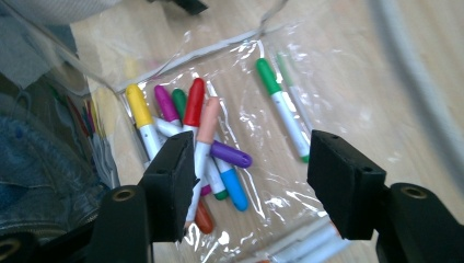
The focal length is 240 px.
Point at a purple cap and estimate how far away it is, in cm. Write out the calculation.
Position in the image: (232, 155)
Edge pixels: (211, 146), (251, 164)
Size in pixels = sqrt((251 - 211)**2 + (164 - 146)**2) = 44 px
Actual size ~ 4.6 cm
Distance from the camera = focal length * actual size / size in pixels = 240 * 4.6 / 44 = 25.1 cm
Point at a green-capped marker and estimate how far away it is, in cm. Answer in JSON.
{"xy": [267, 77], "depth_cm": 28.0}
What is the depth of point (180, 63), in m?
0.285
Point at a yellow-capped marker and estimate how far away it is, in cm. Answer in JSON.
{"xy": [138, 107], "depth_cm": 23.9}
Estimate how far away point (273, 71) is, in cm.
29.6
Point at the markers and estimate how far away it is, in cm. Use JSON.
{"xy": [203, 136], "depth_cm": 23.3}
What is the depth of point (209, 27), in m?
0.301
